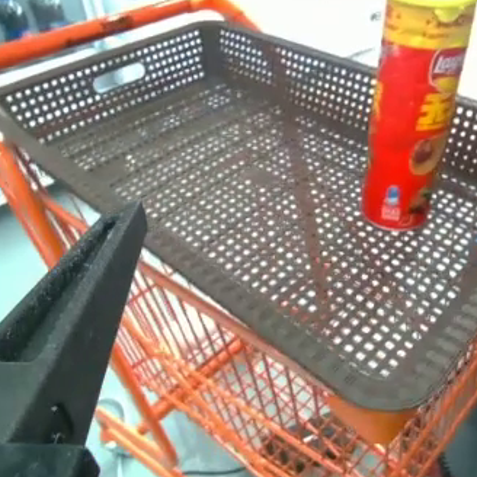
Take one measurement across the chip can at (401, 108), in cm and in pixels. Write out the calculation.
True span ≈ 6.2 cm
Edge pixels: (372, 104), (453, 115)
Apparent span = sqrt((453 - 372)^2 + (115 - 104)^2) = 82 px
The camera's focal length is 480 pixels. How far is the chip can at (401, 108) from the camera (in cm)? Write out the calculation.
Distance = focal length * true span / apparent span = 480 * 6.2 / 82 = 36.3 cm
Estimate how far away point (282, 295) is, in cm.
39.0
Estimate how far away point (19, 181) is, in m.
0.455
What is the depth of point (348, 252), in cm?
42.3
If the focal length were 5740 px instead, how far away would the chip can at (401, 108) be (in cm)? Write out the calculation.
Distance = focal length * true span / apparent span = 5740 * 6.2 / 82 = 434.0 cm
